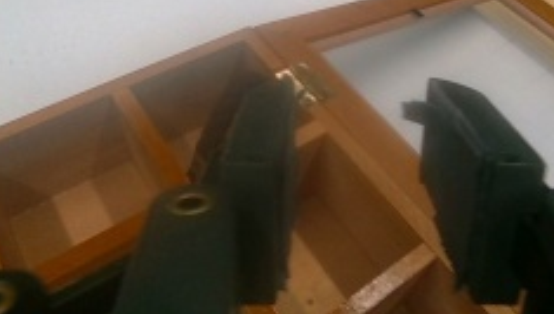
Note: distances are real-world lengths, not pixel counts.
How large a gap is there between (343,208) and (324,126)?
0.04 m

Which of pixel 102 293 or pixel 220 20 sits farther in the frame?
pixel 220 20

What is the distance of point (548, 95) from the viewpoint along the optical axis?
28.7 centimetres

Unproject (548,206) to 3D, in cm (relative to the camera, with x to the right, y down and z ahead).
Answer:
(3.7, 0.7, 6.8)

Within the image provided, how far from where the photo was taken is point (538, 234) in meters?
0.07

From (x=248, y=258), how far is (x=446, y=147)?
0.124 ft

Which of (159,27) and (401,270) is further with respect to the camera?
(159,27)

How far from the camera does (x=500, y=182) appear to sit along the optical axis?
7.1 centimetres

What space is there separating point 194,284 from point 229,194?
0.72 inches

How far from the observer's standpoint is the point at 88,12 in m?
0.31

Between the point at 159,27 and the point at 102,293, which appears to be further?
the point at 159,27

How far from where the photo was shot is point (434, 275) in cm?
18.2

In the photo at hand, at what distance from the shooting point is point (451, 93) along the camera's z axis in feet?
0.30

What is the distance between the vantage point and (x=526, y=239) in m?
0.07

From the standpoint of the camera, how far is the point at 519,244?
74mm

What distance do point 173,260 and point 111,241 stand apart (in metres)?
0.12

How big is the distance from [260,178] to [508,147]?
0.04 metres

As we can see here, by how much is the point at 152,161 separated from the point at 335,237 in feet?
0.28

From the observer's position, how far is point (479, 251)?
76mm

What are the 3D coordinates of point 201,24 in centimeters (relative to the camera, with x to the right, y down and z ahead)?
(-4.5, -8.1, 31.0)

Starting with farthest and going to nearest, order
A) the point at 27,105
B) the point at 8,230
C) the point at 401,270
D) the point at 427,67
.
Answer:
the point at 427,67 → the point at 27,105 → the point at 8,230 → the point at 401,270

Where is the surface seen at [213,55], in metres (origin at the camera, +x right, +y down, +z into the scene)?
(-0.028, -0.045, 0.228)

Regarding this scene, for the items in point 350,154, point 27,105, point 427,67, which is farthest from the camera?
point 427,67
